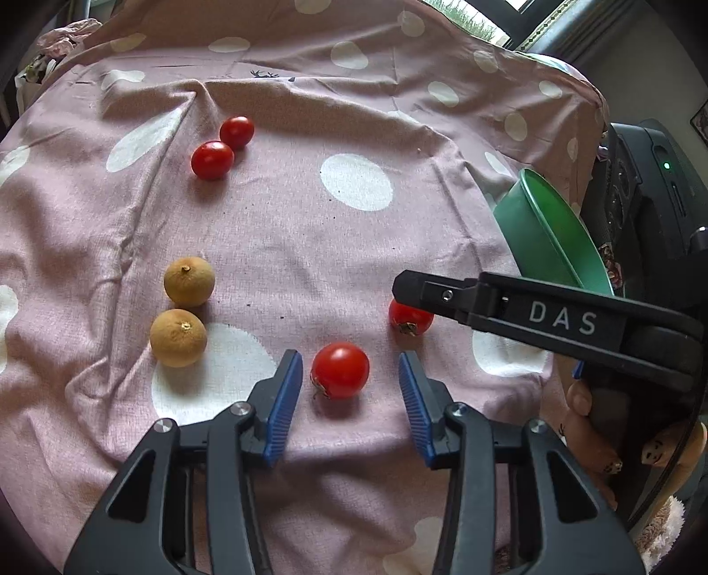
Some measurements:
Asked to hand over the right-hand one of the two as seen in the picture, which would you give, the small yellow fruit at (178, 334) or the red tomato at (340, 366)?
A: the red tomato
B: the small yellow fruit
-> A: the red tomato
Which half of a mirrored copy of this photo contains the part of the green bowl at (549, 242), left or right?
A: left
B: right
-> A: left
